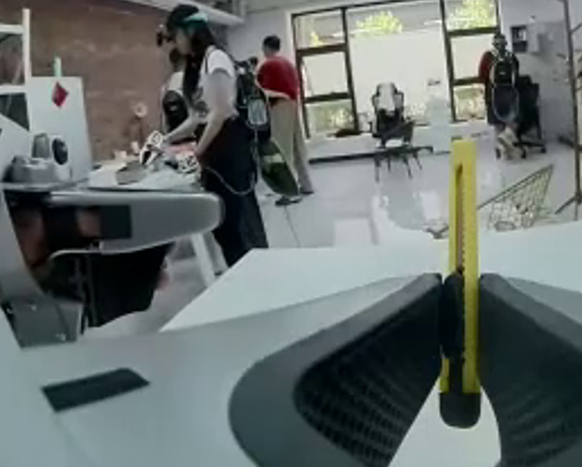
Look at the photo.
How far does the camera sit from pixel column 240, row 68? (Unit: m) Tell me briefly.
Somewhere near 1.85 m.
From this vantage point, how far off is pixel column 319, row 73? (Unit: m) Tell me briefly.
4.80 m from the camera.
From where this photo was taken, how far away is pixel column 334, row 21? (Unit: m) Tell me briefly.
I'd estimate 4.37 m.
